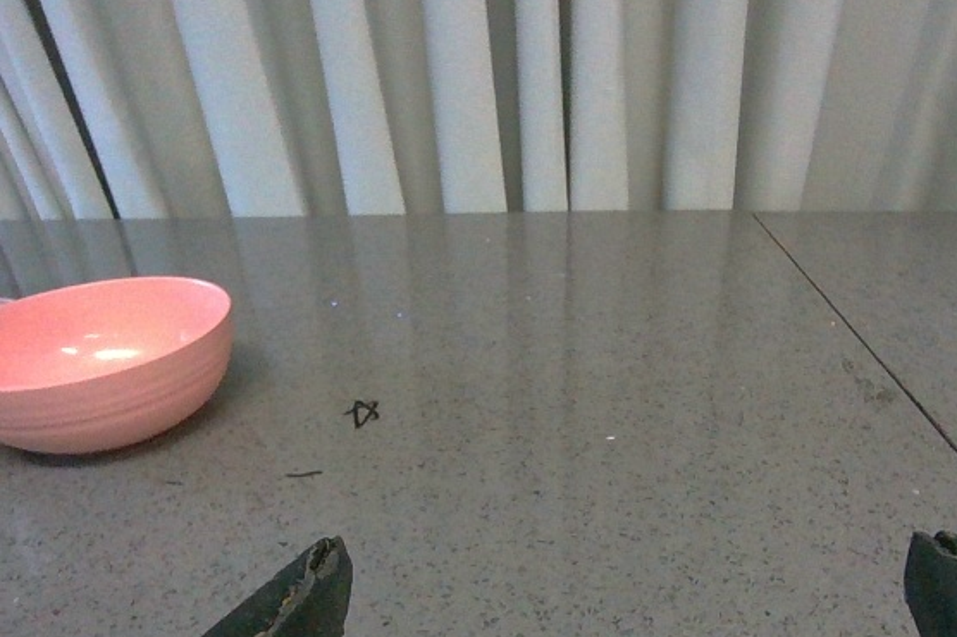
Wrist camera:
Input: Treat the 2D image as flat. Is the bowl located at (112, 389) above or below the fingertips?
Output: In the 2D image, the bowl located at (112, 389) is above the fingertips.
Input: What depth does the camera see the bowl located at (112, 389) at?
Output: I'd estimate 300 millimeters.
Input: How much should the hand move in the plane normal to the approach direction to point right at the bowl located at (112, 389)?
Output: It's 202 millimeters left and 78 millimeters down in the gripper's frame.
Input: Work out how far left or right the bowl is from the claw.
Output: Should be 202 millimeters left.
